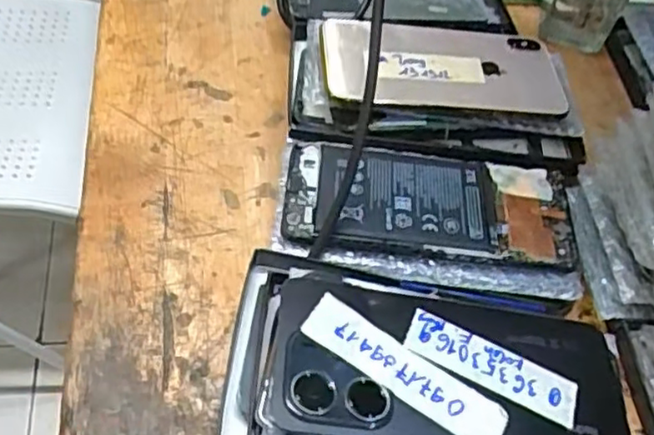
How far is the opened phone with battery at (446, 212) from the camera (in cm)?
37.3
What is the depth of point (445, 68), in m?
0.419
